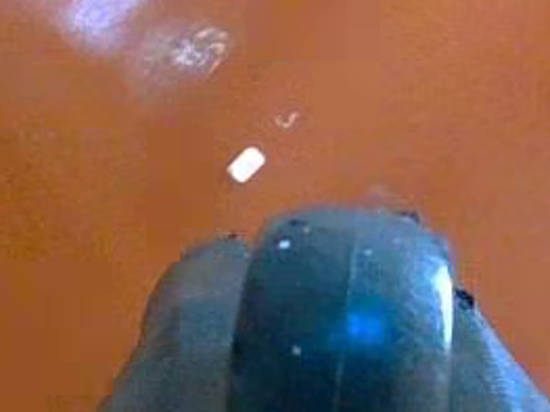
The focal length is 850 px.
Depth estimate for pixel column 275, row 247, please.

That's 65 mm.

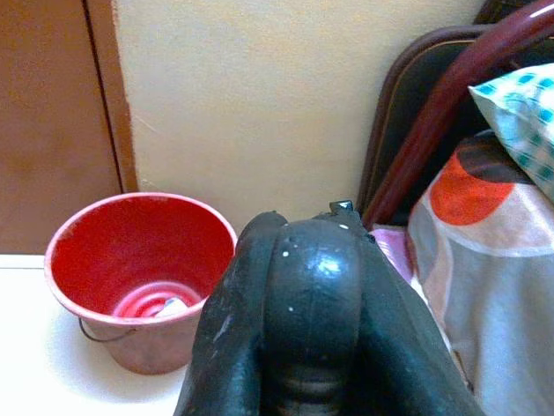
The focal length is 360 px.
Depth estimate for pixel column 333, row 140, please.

That's 647 mm.

